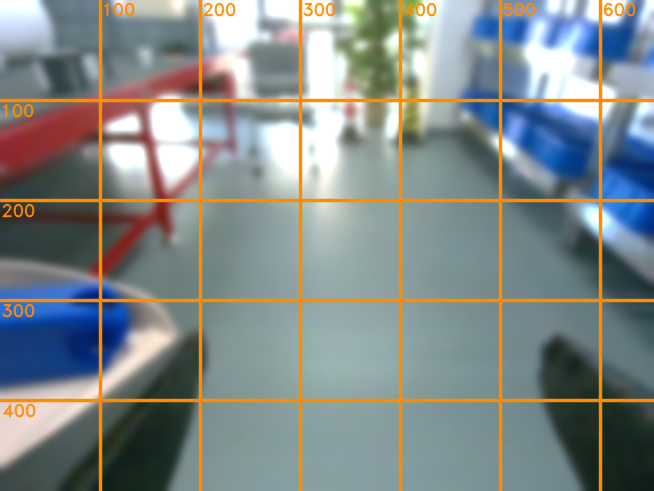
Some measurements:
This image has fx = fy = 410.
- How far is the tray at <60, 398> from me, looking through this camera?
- 24.5 cm
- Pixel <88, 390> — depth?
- 25.0 cm
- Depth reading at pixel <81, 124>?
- 137.3 cm
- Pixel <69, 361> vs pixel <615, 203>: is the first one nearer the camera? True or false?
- true
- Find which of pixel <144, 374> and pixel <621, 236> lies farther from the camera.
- pixel <621, 236>
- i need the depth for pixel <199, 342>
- 9.6 cm
